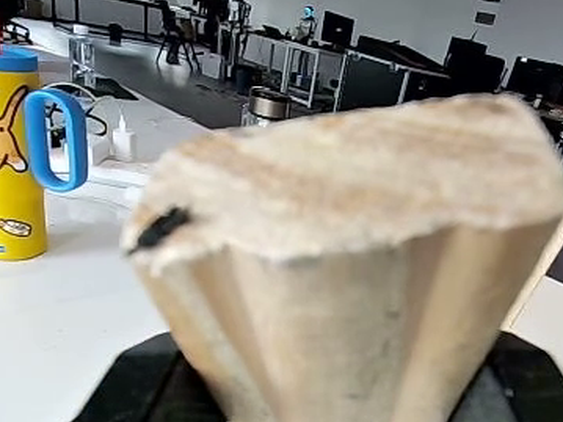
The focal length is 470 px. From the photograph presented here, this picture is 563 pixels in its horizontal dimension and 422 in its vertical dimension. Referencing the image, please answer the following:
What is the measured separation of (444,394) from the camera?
6.8cm

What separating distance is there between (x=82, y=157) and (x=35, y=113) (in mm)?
54

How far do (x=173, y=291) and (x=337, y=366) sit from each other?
0.02 m

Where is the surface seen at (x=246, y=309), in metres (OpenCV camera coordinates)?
(-0.004, 0.012, 0.059)

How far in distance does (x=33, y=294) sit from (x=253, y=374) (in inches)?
20.01

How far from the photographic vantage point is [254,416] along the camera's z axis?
76 mm

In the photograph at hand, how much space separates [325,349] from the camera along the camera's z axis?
0.196 ft

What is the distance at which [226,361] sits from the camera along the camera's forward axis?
67 mm

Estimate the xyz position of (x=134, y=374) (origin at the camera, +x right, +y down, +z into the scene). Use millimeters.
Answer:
(-21, 24, 68)

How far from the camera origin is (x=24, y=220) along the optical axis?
1.822 ft

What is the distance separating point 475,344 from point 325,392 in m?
0.02

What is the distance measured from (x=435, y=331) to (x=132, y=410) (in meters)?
0.04

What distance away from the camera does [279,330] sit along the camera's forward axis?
0.194 feet

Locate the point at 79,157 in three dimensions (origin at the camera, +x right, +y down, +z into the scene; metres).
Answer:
(-0.205, -0.050, 0.529)

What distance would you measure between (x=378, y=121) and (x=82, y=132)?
1.666 ft

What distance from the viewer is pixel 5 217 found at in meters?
0.54

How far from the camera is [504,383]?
2.39 inches

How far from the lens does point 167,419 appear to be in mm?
63
